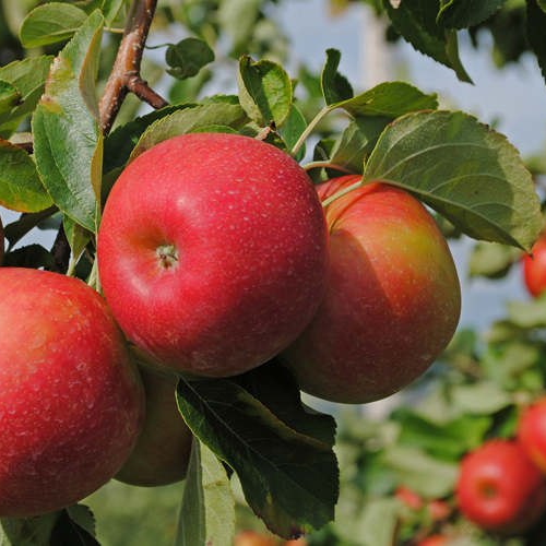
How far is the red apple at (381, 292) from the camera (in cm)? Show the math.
Edges: (397, 187), (331, 402)
True span ≈ 7.2 cm
Span in the image = √((397 − 331)² + (402 − 187)²) = 225 px
Focal length ≈ 2240 px
Distance from the camera = focal length × true span ÷ span in the image = 2240 × 7.2 ÷ 225 = 71.7 cm
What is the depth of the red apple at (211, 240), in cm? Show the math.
Edges: (211, 132), (211, 377)
True span ≈ 7.6 cm
Span in the image = 377 − 132 = 245 px
Distance from the camera = focal length × true span ÷ span in the image = 2240 × 7.6 ÷ 245 = 69.5 cm
